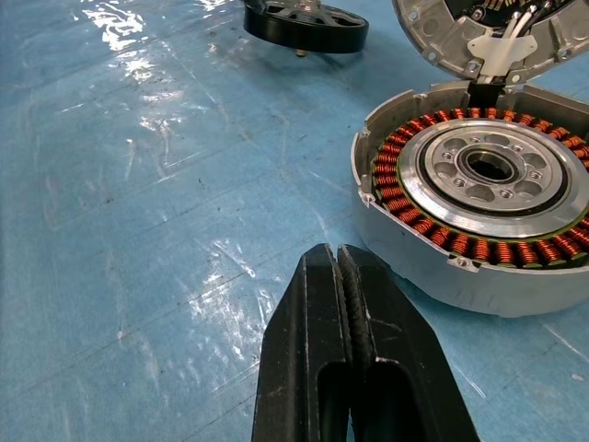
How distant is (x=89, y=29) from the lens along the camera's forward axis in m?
0.34

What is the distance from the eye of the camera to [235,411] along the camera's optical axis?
0.364ft

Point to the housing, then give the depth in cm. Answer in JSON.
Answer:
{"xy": [479, 199], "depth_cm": 12.4}

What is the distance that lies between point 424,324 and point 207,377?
7.9 cm

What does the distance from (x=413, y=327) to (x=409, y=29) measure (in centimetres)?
12.7

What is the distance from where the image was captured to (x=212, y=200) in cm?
17.2

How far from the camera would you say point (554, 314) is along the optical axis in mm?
122

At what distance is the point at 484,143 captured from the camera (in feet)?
0.44

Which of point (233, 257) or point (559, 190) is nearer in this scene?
point (559, 190)

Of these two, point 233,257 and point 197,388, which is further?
point 233,257

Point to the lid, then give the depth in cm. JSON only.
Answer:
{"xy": [489, 28], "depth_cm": 14.0}

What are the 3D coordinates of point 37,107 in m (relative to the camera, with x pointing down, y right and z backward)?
(-0.080, -0.175, -0.252)

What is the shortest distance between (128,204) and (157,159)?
0.110ft

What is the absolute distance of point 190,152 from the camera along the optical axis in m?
0.20

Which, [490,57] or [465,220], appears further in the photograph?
[490,57]

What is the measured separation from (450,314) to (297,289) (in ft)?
0.24

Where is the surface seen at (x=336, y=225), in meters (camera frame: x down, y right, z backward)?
(0.002, 0.020, -0.155)

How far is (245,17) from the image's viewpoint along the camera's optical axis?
8.85 inches

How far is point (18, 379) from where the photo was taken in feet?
0.41

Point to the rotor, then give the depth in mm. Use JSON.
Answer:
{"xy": [304, 23], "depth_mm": 211}
